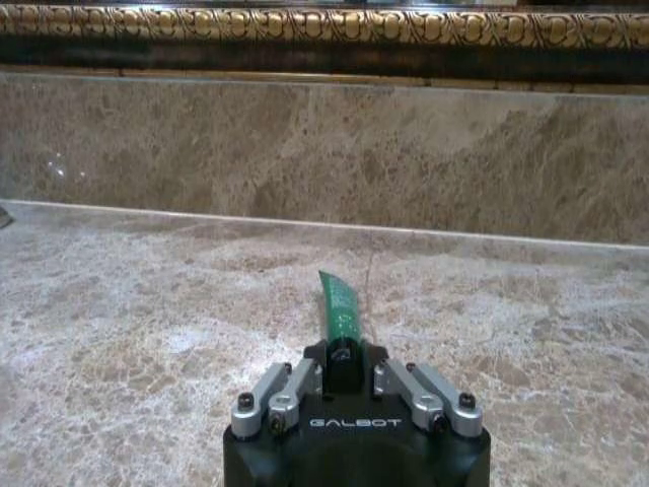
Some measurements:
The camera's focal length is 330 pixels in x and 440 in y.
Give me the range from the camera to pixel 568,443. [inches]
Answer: About 7 in.
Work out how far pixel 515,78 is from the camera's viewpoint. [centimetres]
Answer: About 34 cm.
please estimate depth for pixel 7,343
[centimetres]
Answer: About 24 cm.
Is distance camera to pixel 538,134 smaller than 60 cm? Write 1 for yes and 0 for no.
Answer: 1
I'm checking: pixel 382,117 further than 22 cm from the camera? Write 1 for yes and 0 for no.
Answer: 1
